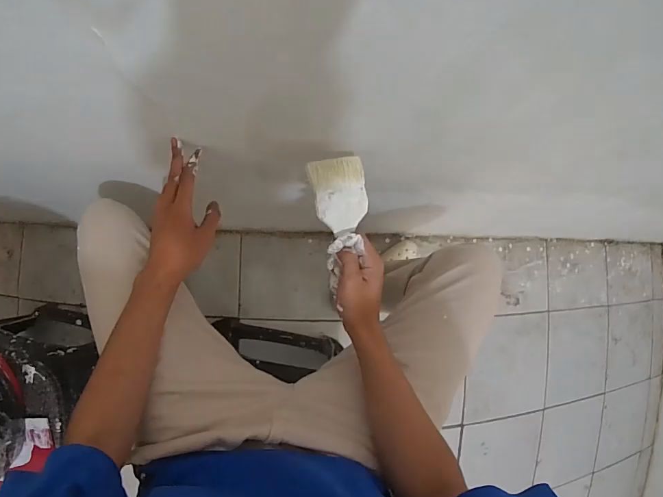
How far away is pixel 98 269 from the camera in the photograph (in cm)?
47.3

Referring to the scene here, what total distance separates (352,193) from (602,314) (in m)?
1.246

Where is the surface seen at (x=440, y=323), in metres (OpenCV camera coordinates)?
(0.149, 0.102, 0.554)

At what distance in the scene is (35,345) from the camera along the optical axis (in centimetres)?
56.6

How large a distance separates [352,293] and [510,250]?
89.3 centimetres

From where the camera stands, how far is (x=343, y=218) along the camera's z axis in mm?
507

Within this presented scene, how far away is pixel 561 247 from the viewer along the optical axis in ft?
4.088

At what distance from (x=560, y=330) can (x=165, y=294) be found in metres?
1.209

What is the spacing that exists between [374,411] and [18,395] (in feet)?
1.663

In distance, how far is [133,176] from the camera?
0.602 m

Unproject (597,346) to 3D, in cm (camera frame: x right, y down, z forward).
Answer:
(93.7, 35.0, 122.6)

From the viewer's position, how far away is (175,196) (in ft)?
1.554

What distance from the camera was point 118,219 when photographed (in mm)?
500

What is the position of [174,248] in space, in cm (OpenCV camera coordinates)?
(-17.9, 0.2, 46.1)

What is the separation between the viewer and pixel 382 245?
44.32 inches

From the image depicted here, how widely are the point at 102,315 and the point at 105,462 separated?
210 mm

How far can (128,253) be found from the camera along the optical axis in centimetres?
48.3
